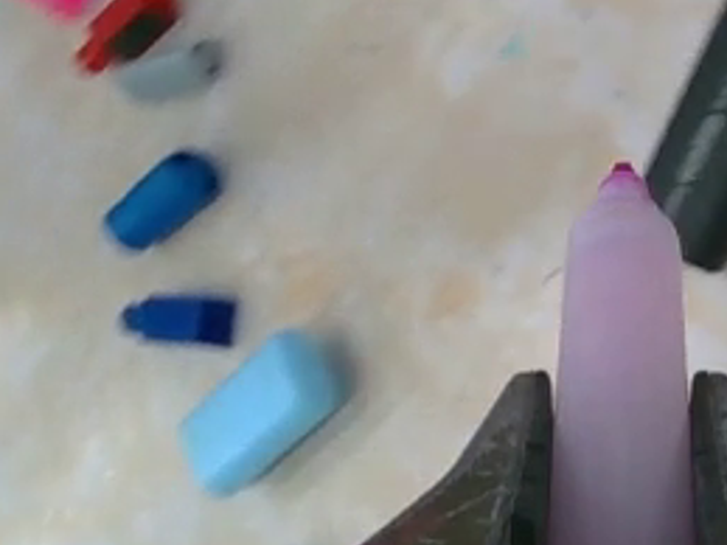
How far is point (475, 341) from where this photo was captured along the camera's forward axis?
277 millimetres

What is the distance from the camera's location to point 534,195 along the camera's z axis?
272 mm

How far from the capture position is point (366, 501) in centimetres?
29.2

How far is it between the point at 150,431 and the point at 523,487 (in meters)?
0.255

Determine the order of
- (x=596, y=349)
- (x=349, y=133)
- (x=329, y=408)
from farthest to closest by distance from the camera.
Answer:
(x=349, y=133), (x=329, y=408), (x=596, y=349)

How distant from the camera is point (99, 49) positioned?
0.374 m

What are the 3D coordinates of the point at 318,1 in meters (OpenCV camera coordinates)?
(-0.011, -0.072, 0.332)

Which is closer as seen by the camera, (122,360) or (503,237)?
(503,237)

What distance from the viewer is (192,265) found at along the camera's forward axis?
349 mm

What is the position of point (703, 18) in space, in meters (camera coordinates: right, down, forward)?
(0.071, -0.054, 0.249)

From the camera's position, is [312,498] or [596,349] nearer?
[596,349]

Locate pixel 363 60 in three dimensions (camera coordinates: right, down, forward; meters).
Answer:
(0.001, -0.054, 0.317)

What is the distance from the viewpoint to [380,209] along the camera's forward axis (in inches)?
11.98

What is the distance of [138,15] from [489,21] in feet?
0.391

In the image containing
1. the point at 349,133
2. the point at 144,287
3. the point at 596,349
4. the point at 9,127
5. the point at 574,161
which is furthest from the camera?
the point at 9,127

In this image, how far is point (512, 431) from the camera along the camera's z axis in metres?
0.120

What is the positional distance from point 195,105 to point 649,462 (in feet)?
0.867

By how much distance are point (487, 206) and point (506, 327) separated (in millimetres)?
29

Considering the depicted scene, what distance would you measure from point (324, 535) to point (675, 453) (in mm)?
192

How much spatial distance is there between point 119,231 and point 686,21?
168mm

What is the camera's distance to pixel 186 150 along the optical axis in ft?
1.121

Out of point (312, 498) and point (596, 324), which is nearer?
point (596, 324)

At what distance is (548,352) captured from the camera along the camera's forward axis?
0.861 ft
